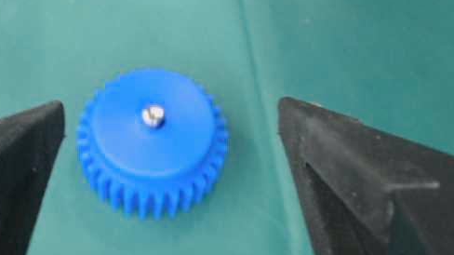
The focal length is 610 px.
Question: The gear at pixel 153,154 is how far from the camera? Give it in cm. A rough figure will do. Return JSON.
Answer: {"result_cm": 35}

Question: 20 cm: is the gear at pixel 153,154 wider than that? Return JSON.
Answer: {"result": false}

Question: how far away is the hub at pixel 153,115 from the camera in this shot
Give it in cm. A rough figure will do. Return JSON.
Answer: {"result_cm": 35}

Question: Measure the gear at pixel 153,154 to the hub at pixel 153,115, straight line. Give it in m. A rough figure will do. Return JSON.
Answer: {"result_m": 0.02}

